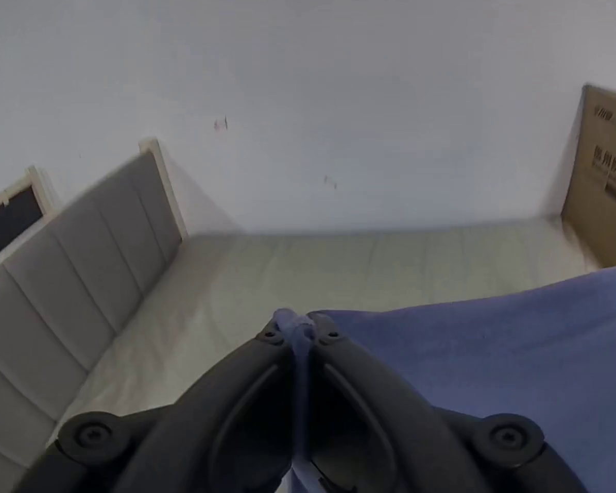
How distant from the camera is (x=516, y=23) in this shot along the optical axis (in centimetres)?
53.3

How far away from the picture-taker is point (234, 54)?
710 mm

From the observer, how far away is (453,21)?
0.577 m

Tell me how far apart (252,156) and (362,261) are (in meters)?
0.482

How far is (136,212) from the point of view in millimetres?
808

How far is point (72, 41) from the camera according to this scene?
2.223 ft

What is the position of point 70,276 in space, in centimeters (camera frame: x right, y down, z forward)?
(-56.9, 10.1, 56.2)

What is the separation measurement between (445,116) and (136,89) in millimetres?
1031

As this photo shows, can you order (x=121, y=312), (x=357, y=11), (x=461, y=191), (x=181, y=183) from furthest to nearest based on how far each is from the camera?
(x=181, y=183)
(x=461, y=191)
(x=121, y=312)
(x=357, y=11)

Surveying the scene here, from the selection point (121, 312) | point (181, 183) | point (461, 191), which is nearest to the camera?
point (121, 312)

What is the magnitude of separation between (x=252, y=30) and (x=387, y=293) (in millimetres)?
823

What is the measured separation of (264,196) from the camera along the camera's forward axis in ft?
3.248

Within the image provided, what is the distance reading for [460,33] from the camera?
0.593 m

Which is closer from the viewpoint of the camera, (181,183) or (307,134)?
(307,134)

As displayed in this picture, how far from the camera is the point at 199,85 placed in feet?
2.547

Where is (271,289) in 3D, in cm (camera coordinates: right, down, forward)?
(-10.0, 12.2, 81.3)

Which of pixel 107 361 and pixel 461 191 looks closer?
pixel 107 361

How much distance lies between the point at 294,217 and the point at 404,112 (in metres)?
0.511

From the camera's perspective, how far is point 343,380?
0.077 m

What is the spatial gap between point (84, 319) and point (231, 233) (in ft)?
1.975

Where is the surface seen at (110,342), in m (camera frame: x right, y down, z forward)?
(-0.540, 0.294, 0.680)

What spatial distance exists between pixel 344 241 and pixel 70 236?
0.795 metres

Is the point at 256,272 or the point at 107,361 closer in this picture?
the point at 107,361
